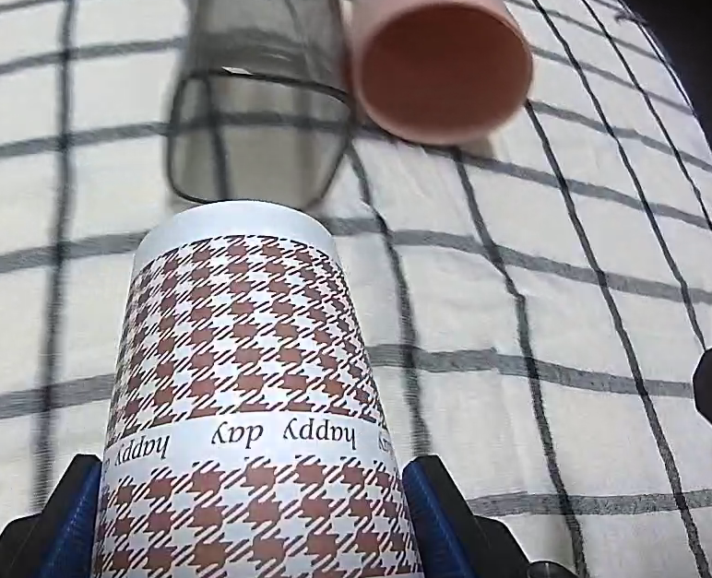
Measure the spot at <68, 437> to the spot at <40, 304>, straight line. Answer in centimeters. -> My estimate is 4.7 centimetres.
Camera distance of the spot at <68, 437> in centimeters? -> Approximately 15.0 centimetres.
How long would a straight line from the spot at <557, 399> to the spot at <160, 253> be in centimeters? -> Just about 16.0 centimetres.
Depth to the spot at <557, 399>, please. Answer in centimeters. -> Depth: 20.9 centimetres.
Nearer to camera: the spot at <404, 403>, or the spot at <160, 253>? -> The spot at <160, 253> sits closer.
